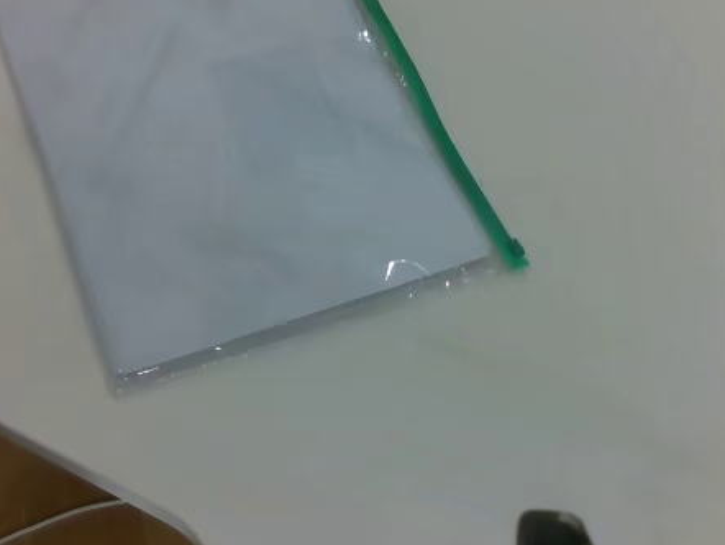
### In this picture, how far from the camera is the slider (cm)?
56.2 cm

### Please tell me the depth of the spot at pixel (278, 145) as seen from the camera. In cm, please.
59.3 cm

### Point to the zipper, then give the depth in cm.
(422, 100), 61.6 cm

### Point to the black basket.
not in frame

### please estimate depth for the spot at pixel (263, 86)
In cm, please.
61.7 cm

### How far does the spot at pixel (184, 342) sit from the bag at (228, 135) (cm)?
14.0 cm

